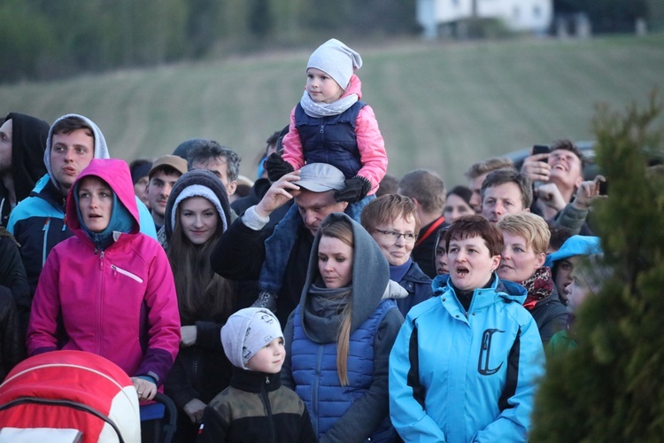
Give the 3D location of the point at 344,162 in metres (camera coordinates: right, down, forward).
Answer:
(0.08, -0.36, 11.04)

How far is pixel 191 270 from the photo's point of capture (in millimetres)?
11141

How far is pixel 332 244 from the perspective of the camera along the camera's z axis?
969 centimetres

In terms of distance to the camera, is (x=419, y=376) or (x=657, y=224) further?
(x=419, y=376)

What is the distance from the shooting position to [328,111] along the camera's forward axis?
432 inches

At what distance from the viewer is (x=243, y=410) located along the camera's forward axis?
28.6ft

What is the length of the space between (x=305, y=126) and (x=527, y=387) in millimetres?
2932

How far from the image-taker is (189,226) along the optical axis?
37.3 ft

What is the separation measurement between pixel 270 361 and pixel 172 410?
0.55 metres

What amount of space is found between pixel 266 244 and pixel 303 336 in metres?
1.21

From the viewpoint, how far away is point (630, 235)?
569cm

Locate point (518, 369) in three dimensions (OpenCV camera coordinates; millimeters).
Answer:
(915, 724, 8898)

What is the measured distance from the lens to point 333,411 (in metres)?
9.34

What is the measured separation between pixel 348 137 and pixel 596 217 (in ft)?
17.4

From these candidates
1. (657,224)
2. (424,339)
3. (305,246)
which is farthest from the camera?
(305,246)

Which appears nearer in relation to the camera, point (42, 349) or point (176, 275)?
point (42, 349)

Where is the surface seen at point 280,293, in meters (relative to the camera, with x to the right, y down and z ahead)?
(-0.31, 0.43, 10.89)

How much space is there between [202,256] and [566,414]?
5.72 m

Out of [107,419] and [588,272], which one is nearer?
[588,272]

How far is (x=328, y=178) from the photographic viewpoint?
34.8 feet

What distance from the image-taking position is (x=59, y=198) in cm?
1105

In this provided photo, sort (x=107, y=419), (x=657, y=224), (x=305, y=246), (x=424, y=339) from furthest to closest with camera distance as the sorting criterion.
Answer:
(x=305, y=246) → (x=424, y=339) → (x=107, y=419) → (x=657, y=224)

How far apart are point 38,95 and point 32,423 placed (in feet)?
229
